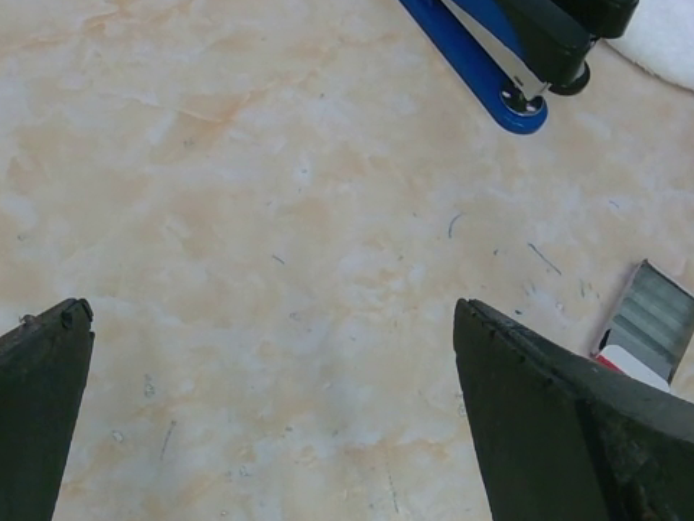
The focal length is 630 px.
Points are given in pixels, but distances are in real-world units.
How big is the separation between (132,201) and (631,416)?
277 mm

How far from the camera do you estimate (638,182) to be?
1.336 feet

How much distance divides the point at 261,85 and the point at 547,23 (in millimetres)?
162

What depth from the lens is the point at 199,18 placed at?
0.370 metres

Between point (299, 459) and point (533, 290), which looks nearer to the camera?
point (299, 459)

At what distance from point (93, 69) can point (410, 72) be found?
193 mm

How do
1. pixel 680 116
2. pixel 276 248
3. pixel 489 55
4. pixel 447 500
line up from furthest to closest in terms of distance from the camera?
pixel 680 116
pixel 489 55
pixel 276 248
pixel 447 500

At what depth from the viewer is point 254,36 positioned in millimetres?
375

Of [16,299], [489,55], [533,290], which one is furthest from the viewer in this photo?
[489,55]

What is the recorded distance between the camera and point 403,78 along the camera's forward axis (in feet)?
1.284

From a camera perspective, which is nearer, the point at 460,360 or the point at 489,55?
the point at 460,360

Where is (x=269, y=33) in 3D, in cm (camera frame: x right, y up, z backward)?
(-4.9, 14.1, -37.8)

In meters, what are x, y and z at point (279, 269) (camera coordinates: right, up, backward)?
(-0.036, -0.004, -0.322)

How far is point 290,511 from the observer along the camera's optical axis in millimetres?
280

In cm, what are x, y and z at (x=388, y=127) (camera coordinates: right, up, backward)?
(2.4, 7.9, -37.4)

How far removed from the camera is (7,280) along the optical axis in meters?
0.282

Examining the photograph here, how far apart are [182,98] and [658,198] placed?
29.6 cm

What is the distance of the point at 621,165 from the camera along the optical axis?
409mm

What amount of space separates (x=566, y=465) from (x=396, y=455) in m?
0.212

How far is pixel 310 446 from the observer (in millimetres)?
293

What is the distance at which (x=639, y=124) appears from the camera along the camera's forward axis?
427mm

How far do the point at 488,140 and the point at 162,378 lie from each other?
0.782ft

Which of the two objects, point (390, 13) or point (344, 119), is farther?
point (390, 13)
